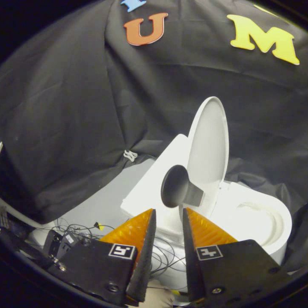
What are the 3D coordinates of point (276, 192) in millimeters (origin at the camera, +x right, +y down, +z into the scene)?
(1047, 393, 790)

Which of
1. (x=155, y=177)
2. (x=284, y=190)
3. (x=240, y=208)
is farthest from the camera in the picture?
(x=284, y=190)

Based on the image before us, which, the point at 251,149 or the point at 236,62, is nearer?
the point at 236,62

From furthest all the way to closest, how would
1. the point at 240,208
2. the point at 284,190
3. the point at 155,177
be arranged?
1. the point at 284,190
2. the point at 240,208
3. the point at 155,177

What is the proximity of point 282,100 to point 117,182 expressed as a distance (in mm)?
1378

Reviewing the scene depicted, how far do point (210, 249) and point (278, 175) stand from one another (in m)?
1.248

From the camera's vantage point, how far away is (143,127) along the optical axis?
1.286 m

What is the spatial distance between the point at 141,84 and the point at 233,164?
107.4cm

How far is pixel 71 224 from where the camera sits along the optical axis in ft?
2.557

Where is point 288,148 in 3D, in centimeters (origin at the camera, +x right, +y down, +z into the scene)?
(95.3, -5.2, 63.2)

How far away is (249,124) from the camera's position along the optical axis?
73.5cm

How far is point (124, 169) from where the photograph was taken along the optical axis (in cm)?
120.5

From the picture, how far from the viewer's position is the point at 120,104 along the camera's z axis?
1104 millimetres

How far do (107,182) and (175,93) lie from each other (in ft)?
3.167

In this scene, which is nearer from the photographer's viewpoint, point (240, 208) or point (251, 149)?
point (240, 208)

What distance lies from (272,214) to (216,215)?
35.7 cm

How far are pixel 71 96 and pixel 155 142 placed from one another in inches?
33.73

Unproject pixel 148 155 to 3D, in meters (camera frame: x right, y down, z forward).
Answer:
(-0.050, 0.011, 1.272)

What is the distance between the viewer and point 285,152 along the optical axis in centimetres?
66.1

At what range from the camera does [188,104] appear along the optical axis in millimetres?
907

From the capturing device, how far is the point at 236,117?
29.91 inches

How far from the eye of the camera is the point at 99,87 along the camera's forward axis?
90.0 centimetres

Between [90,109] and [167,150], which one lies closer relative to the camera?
[167,150]
